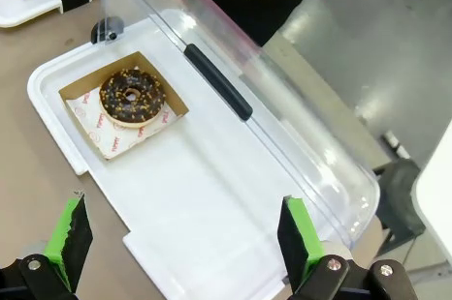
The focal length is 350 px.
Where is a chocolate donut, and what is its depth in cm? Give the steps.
Position in the image: (132, 96)
Edges: (106, 111), (160, 83)
Size in pixels = sqrt((160 - 106)**2 + (111 - 83)**2) = 61 px
Real size ~ 9.1 cm
Depth = focal length * real size / size in pixels = 350 * 9.1 / 61 = 52.2 cm
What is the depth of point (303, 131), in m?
0.339
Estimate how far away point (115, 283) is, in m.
0.399
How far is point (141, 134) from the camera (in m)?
0.500
